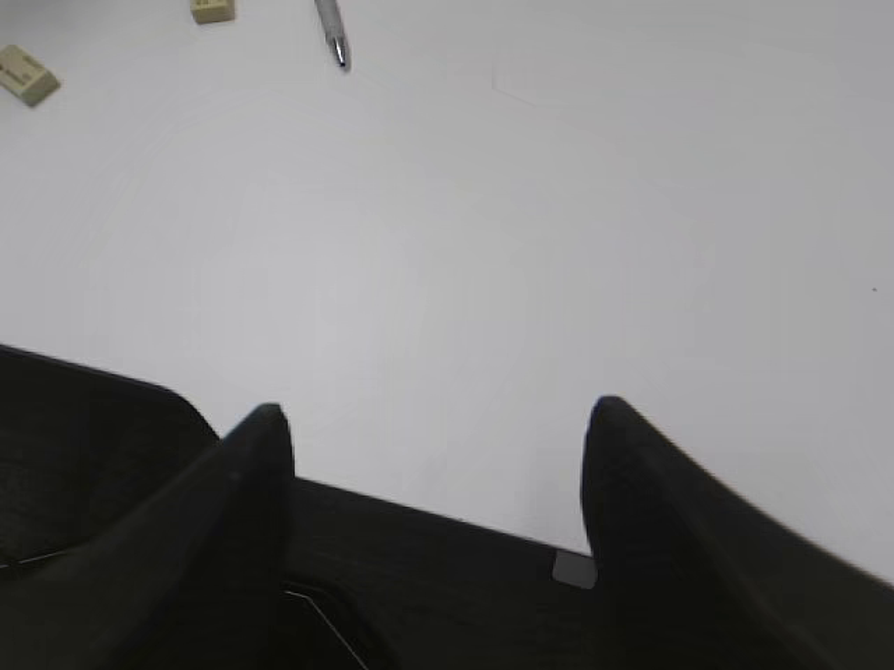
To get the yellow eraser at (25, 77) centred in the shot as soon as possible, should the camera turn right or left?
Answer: left
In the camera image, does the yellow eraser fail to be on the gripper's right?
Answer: yes
